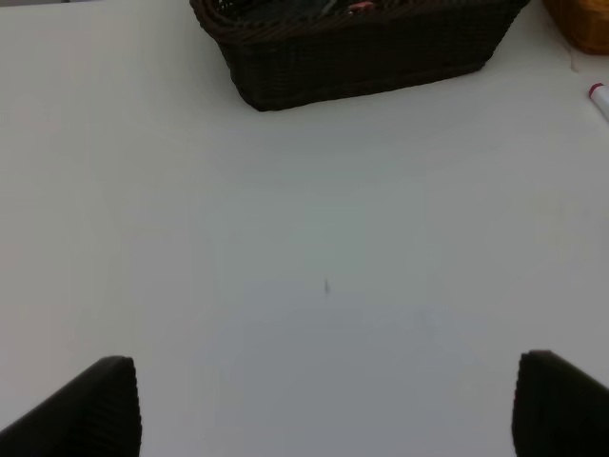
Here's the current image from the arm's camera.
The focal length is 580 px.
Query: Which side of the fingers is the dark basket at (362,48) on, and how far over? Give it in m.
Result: It's 0.041 metres right.
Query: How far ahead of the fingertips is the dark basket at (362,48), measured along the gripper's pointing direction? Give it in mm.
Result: 388 millimetres from the fingertips.
